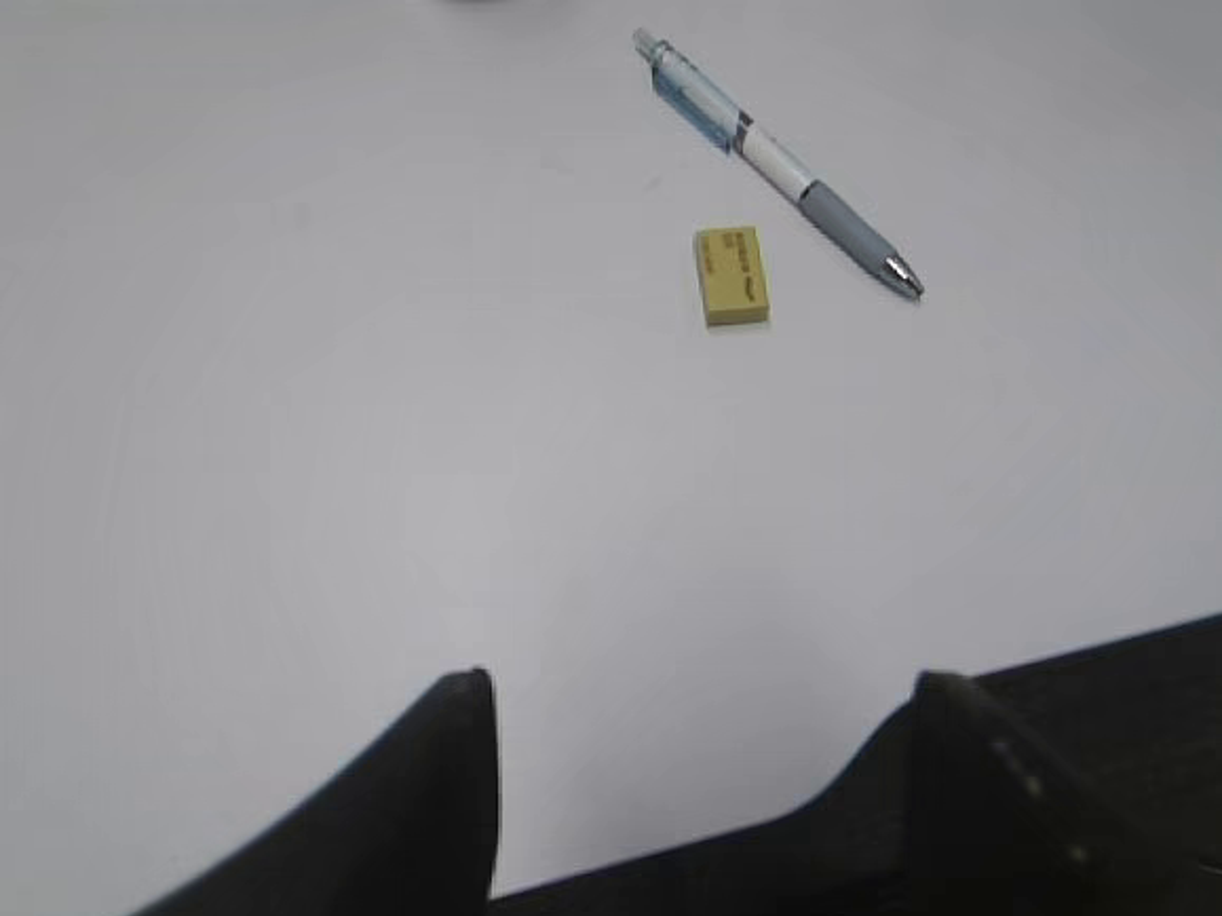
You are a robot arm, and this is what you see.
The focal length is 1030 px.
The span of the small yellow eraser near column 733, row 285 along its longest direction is 33 mm.
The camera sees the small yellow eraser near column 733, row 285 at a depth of 352 mm.
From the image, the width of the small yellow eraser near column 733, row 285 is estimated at 22 mm.
